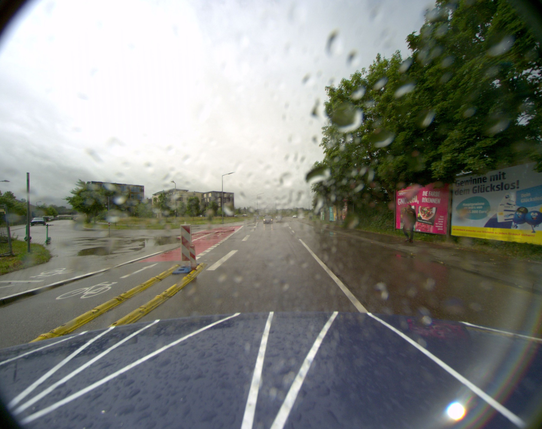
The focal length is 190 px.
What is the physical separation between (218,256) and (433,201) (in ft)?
34.7

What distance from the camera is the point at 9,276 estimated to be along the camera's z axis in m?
5.35

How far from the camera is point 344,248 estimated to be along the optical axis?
903cm

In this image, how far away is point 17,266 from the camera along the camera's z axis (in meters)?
6.01

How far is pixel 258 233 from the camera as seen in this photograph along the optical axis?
16479mm

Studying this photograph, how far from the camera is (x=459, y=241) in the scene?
26.9 feet

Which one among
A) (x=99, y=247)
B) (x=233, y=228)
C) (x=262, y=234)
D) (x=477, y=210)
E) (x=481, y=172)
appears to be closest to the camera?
(x=481, y=172)

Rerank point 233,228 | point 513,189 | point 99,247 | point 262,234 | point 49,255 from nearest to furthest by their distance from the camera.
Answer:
point 513,189
point 49,255
point 99,247
point 262,234
point 233,228

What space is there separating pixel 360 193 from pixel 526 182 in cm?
877

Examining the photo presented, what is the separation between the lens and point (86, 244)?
11.8 m

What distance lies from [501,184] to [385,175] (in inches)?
138

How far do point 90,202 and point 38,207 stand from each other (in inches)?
3136

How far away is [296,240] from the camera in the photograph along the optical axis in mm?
11767

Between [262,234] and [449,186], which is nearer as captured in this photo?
[449,186]

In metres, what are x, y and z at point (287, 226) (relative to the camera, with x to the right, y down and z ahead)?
(1.93, 1.29, 24.00)

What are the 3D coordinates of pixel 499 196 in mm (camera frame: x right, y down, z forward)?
(7920, -692, 6638)

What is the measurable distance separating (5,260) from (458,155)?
16294 mm

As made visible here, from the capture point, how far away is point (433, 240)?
30.5ft

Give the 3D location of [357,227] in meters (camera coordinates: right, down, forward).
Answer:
(7.54, 0.94, 16.74)

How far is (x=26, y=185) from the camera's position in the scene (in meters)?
7.23

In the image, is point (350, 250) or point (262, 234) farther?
point (262, 234)

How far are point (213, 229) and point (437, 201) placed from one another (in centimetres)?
1918

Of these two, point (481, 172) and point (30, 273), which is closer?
point (481, 172)
